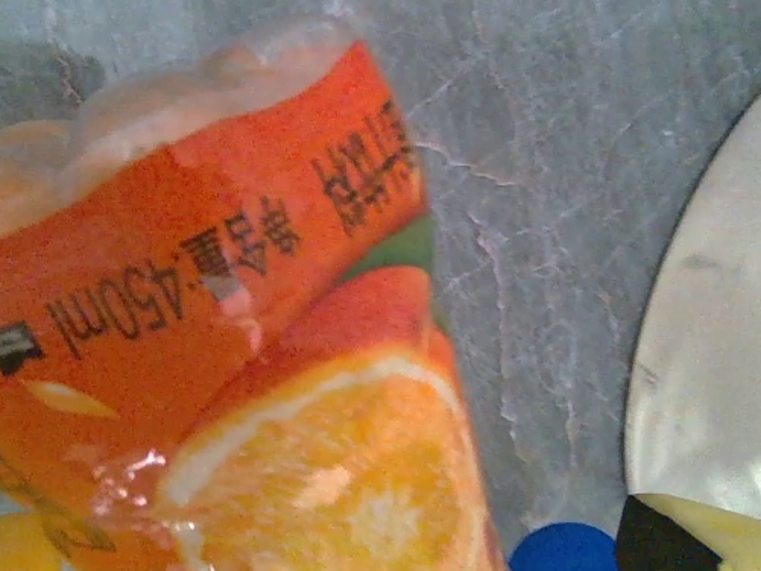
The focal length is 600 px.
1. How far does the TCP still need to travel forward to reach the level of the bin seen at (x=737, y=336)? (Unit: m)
0.068 meters
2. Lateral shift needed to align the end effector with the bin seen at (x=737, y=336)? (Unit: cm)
right: 10.5 centimeters
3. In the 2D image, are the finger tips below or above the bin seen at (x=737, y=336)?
below
